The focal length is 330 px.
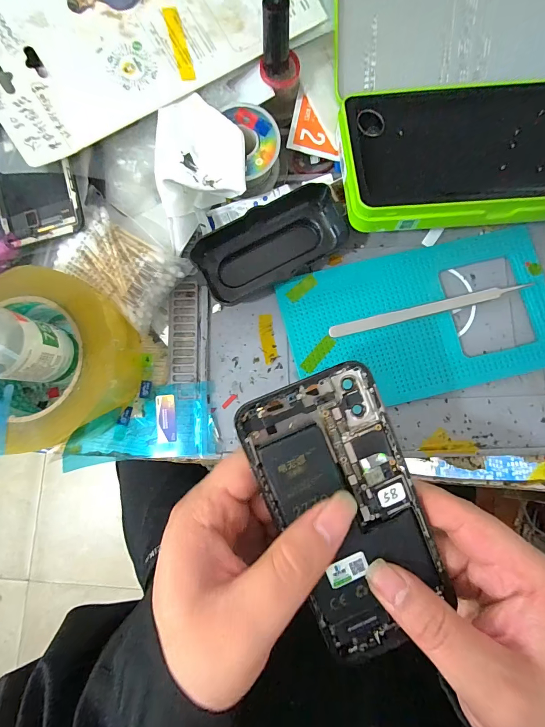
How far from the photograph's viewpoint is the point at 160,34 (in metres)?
0.222

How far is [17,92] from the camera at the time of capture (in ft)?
0.692

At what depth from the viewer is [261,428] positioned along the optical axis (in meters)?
0.158

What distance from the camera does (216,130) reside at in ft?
0.749

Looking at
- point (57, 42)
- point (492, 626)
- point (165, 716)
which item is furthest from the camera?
point (57, 42)

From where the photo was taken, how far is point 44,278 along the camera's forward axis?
221mm

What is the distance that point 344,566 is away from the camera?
0.162 m

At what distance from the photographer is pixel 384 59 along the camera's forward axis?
0.793 feet

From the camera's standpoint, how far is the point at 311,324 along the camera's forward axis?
248 mm

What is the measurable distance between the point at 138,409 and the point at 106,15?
0.881 feet

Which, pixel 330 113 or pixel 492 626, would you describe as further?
pixel 330 113

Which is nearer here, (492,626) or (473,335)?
(492,626)

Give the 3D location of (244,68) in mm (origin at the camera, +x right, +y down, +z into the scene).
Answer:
(-20, -209, 232)

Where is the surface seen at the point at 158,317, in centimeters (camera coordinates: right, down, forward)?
(-9.0, -3.7, 26.1)

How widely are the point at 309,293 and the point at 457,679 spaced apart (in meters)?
0.223

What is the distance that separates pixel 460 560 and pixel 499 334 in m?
0.167

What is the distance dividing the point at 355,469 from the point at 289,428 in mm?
38

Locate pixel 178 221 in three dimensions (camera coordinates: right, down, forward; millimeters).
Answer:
(-70, -106, 246)

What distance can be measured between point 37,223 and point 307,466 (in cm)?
24.9

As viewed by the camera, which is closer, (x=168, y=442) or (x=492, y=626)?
(x=492, y=626)

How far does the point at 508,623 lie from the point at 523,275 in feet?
0.745

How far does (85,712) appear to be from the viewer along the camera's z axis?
134 millimetres

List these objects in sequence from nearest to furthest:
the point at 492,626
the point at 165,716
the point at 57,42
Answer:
the point at 165,716 < the point at 492,626 < the point at 57,42
